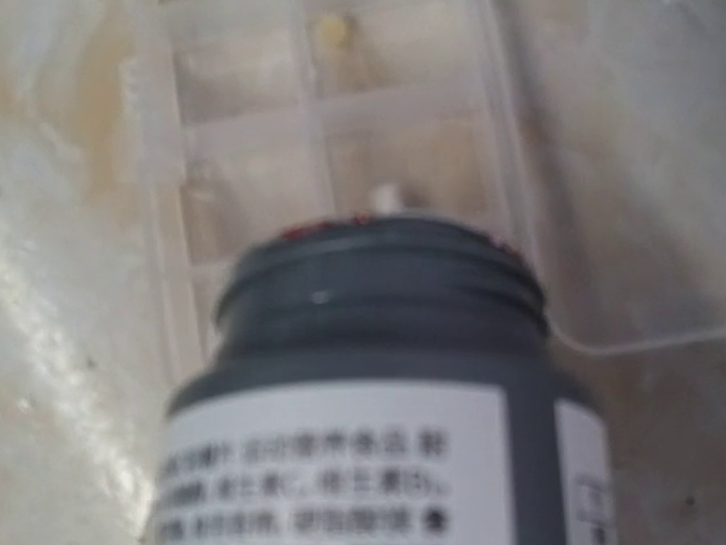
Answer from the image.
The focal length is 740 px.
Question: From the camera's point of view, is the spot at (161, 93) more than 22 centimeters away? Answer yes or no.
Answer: No

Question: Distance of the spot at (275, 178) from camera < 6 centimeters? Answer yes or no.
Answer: No

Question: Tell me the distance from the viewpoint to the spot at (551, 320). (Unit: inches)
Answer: 5.5 inches

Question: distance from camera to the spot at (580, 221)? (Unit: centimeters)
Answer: 14.0 centimeters

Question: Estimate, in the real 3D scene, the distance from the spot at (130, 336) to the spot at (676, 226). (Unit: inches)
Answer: 4.4 inches

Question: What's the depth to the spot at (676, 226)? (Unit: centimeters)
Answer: 13.8 centimeters

